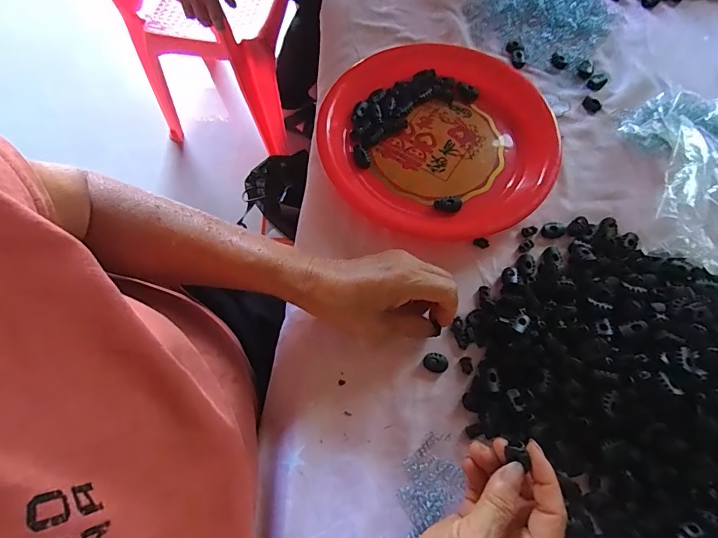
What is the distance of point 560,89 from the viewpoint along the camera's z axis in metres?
0.498

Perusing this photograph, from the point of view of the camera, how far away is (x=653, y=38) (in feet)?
1.729

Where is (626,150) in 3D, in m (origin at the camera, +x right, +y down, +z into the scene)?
(0.304, -0.135, 0.463)

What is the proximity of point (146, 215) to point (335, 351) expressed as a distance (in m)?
0.202

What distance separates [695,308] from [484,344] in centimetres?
17.0

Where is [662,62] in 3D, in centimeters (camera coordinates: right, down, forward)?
(38.0, -25.9, 51.1)

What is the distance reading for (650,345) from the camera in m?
0.336

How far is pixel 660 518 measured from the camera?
31.2 cm

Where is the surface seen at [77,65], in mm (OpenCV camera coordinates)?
(-928, -672, 1344)

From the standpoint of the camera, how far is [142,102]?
1444 mm

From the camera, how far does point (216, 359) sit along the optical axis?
34.4cm

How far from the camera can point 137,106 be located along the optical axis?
57.24 inches

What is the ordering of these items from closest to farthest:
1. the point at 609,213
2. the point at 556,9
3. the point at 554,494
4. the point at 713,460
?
the point at 554,494 → the point at 713,460 → the point at 609,213 → the point at 556,9

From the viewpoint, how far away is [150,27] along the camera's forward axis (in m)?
0.809

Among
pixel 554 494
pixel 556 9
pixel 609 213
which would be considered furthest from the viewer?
pixel 556 9

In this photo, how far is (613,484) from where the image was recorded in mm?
334

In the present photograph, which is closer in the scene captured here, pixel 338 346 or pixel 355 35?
pixel 338 346

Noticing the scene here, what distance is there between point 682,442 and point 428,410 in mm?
196

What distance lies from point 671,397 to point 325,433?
28.2cm

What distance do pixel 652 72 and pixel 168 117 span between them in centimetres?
98.1

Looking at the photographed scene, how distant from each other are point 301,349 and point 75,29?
58.33 inches

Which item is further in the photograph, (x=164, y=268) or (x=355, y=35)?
(x=355, y=35)

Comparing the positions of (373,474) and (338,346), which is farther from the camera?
(338,346)
